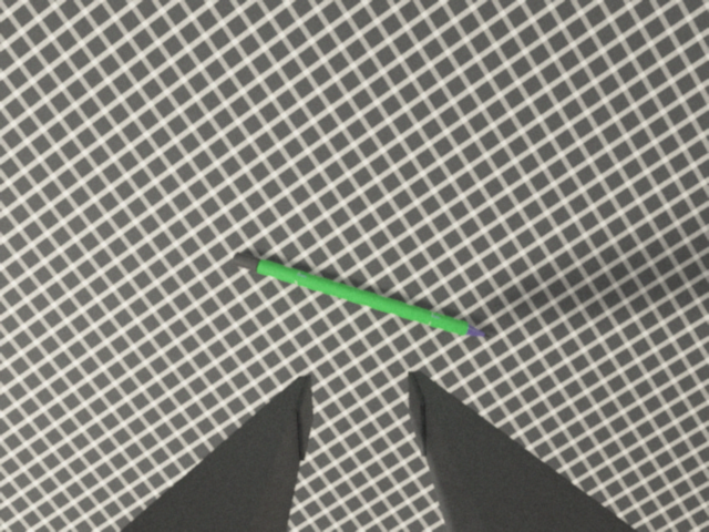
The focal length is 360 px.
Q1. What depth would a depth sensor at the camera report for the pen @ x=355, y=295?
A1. 18.9 centimetres

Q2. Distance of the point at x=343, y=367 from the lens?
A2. 20.1 centimetres

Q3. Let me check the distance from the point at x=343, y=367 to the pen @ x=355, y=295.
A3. 4.4 centimetres

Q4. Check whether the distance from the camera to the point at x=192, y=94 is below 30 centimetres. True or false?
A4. true

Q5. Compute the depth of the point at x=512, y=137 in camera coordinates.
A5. 18.7 centimetres

